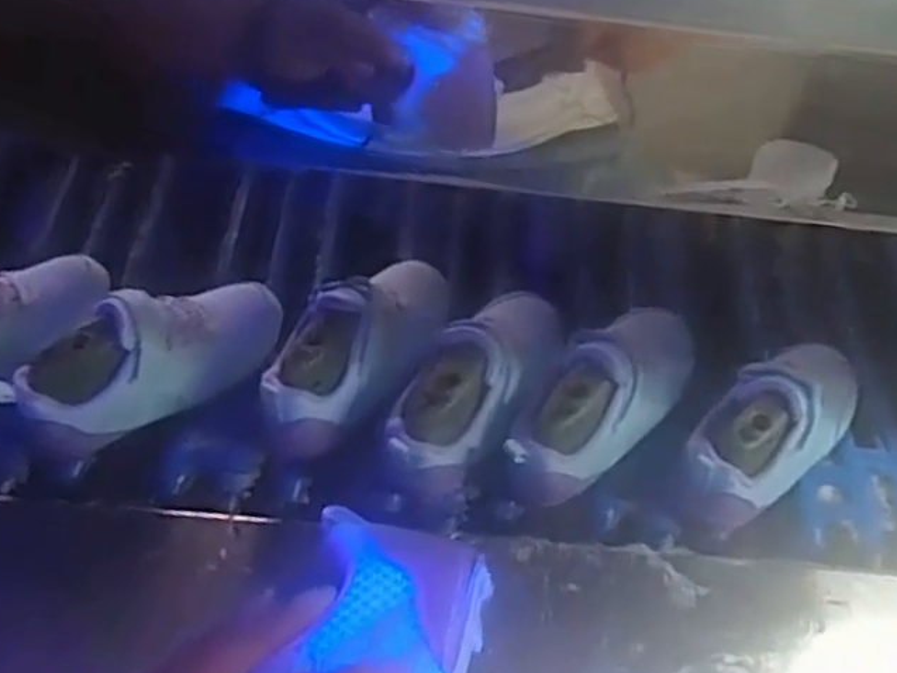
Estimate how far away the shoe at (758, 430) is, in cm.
59.3
